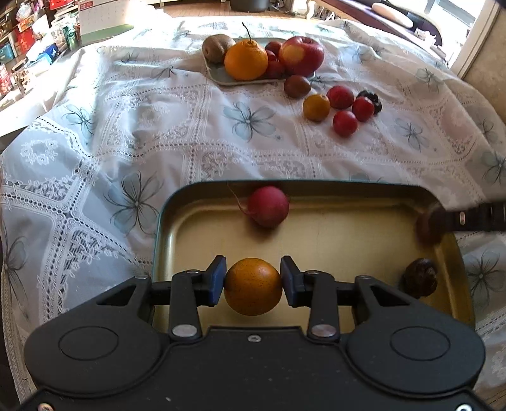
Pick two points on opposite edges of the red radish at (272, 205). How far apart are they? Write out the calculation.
Actual span ≈ 4.0 cm
Opposite edges: (244, 213), (288, 202)
Span in the image = √((288 − 244)² + (213 − 202)²) = 45 px
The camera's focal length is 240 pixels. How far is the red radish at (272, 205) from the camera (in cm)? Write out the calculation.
Distance = focal length × actual span / span in the image = 240 × 4.0 / 45 = 21.3 cm
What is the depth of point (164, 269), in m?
0.18
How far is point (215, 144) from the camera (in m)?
0.24
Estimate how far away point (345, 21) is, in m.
0.63
